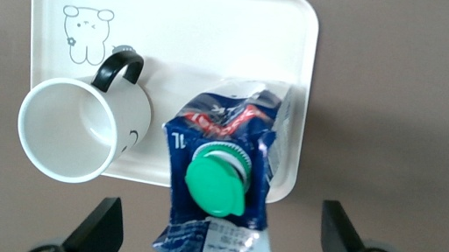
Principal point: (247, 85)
Assuming camera axes x right, y up, z backward, what's the position vector of the cup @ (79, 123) with respect to the gripper fingertips, in centimeters? Answer: (-16.9, 1.9, -19.6)
